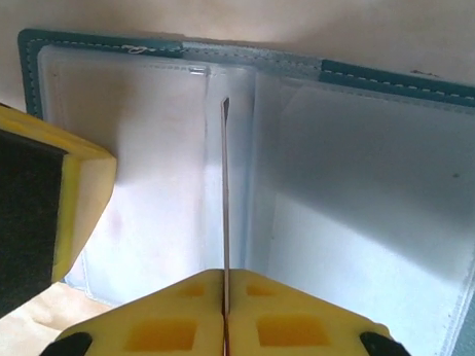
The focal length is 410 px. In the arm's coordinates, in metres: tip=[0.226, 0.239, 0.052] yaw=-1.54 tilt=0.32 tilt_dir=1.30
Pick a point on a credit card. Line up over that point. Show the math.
Credit card: at (225, 183)
Spot straight below the gripper: (263, 207)
Gap right in the picture ≈ -0.012 m
Gap up in the picture ≈ 0.008 m
Picture right, in the arm's axes = (cos(yaw), sin(yaw)) = (cos(-1.54), sin(-1.54)) = (0.031, -1.000)
Picture up, in the arm's axes = (-sin(yaw), cos(yaw)) = (1.000, 0.031)
Move = gap right × picture right + gap up × picture up = -0.012 × (0.031, -1.000) + 0.008 × (1.000, 0.031) = (0.008, 0.012) m
Target = tip + move = (0.226, 0.239) + (0.008, 0.012) = (0.234, 0.251) m
Length of the move = √(0.008² + 0.012²) = 0.014 m
Lined up before moving (within 0.02 m)? 0.014 < 0.02, so yes
